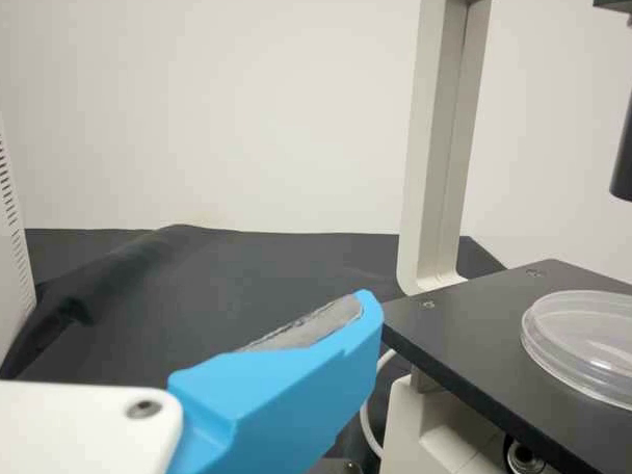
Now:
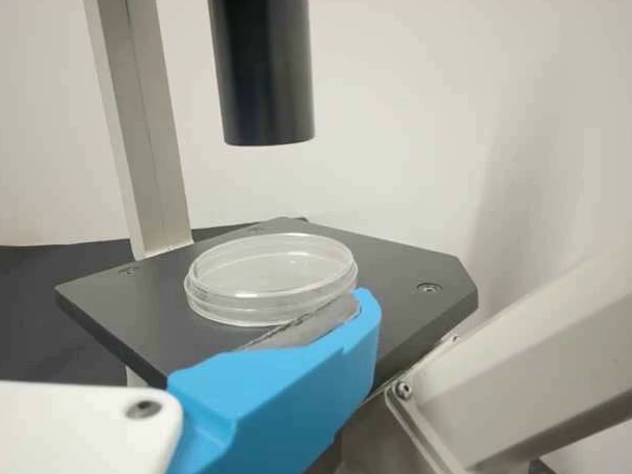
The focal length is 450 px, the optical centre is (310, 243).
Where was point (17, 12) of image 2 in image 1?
[237, 16]
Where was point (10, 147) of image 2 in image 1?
[211, 138]
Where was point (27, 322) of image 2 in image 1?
[225, 304]
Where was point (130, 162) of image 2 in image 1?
[426, 192]
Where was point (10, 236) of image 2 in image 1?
[196, 217]
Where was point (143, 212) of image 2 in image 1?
[424, 241]
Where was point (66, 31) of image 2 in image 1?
[276, 36]
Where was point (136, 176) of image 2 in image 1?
[427, 206]
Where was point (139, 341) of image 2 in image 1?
[512, 402]
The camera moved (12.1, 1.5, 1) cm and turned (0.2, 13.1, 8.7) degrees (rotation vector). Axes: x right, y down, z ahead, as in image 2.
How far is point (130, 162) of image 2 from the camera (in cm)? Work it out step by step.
Match in image 1: (426, 192)
Lens distortion: small
Without the rotation = (426, 192) rotated by (-0.2, -13.1, -8.7) degrees = (312, 186)
Shift in x = 312 − 130 = 182 px
Pixels from centre = 312 − 310 = 2 px
Depth = (focal length × move right − pixels from centre × move ahead) ÷ shift = (450 × 12.1 − 2 × 1) ÷ 182 = (5445 − 2) ÷ 182 = 5443 ÷ 182 = 29.9 cm
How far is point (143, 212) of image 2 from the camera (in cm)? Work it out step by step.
Match in image 1: (424, 241)
Lens distortion: small
Without the rotation = (424, 241) rotated by (-0.2, -13.1, -8.7) degrees = (318, 234)
Shift in x = 318 − 143 = 175 px
Pixels from centre = 318 − 310 = 8 px
Depth = (focal length × move right − pixels from centre × move ahead) ÷ shift = (450 × 12.1 − 8 × 1) ÷ 175 = (5445 − 8) ÷ 175 = 5437 ÷ 175 = 31.1 cm
